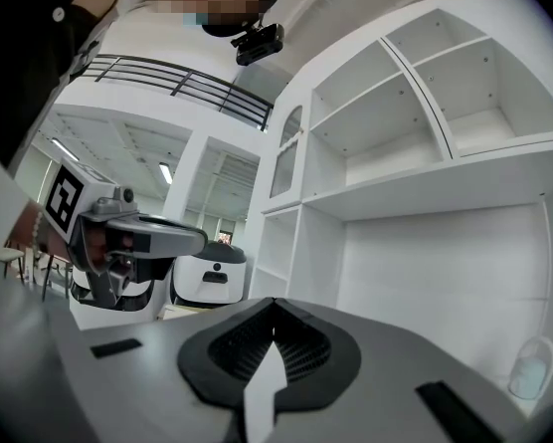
Which is further into the scene, the spot at (182,141) or the spot at (298,174)?
Answer: Looks like the spot at (182,141).
Tell me the distance from the viewpoint to the spot at (231,97). Round it.
Answer: About 87 inches from the camera.
Compute the depth of the spot at (296,256) in camera coordinates. Round it.
Answer: Looks like 18 inches.
I wonder if the spot at (185,197) is further away from the camera than the spot at (386,108). Write 1 for yes and 0 for no.
Answer: 1
